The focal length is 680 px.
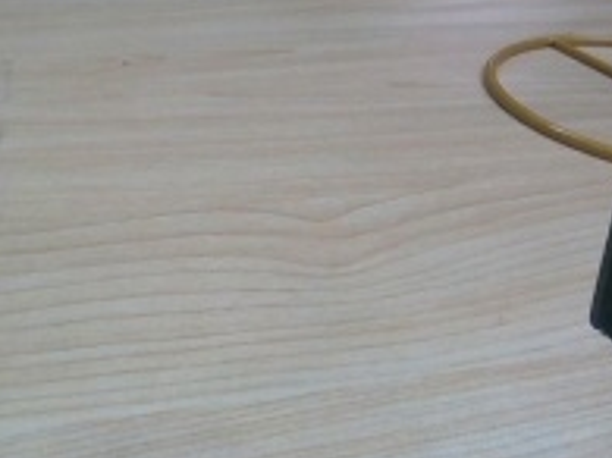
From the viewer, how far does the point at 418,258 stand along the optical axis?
230 millimetres

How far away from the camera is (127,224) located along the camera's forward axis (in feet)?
0.756

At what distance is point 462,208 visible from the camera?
0.257 m

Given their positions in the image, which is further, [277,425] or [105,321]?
[105,321]

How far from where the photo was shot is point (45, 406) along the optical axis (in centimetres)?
16.6

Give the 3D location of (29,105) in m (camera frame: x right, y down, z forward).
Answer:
(-0.128, -0.057, 0.299)

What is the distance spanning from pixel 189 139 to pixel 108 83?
72mm

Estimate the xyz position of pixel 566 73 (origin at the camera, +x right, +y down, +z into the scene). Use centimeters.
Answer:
(13.4, -8.2, 37.1)

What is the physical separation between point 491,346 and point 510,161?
111 millimetres

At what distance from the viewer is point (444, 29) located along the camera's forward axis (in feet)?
1.386

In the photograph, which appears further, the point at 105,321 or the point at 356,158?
the point at 356,158

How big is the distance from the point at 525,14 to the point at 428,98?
0.170 metres

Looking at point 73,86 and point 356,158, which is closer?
point 356,158

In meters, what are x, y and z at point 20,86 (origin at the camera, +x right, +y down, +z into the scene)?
(-0.140, -0.070, 0.315)

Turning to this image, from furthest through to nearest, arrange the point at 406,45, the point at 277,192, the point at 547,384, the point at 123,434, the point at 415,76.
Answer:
the point at 406,45 > the point at 415,76 > the point at 277,192 > the point at 547,384 > the point at 123,434

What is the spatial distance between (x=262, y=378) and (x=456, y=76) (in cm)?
23.1

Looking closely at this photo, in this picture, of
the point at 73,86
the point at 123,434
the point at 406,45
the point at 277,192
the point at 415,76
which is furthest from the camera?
the point at 406,45

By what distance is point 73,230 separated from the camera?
0.225 metres

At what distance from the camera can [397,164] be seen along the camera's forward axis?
27.9 cm

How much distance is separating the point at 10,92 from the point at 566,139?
0.252m

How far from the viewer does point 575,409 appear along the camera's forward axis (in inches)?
7.27

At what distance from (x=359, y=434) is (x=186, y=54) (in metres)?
0.251

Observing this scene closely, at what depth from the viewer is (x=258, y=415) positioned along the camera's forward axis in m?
0.172
